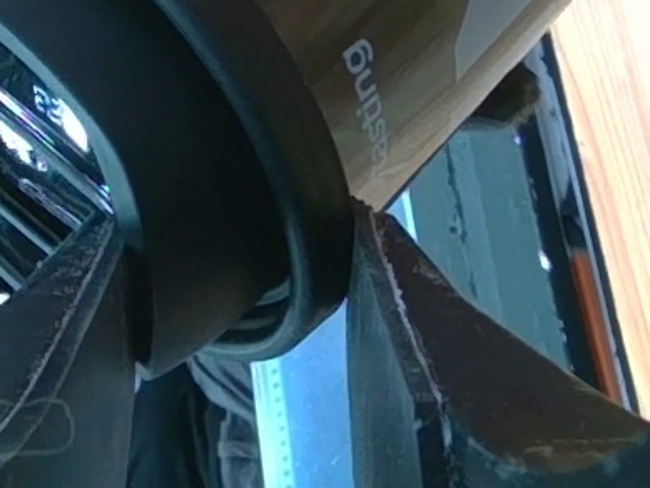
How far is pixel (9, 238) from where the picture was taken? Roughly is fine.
~16 centimetres.

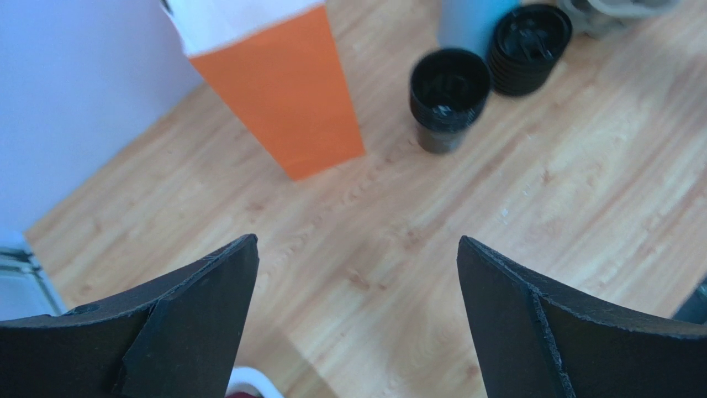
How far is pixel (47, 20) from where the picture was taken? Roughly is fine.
~40 centimetres.

